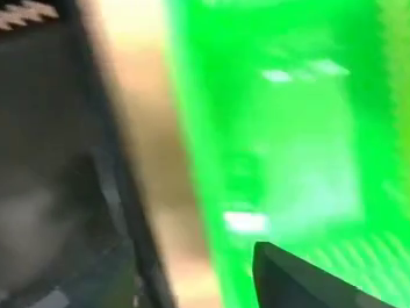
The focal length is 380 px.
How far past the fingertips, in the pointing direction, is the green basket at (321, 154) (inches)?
5.3in
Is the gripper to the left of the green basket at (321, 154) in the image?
Yep
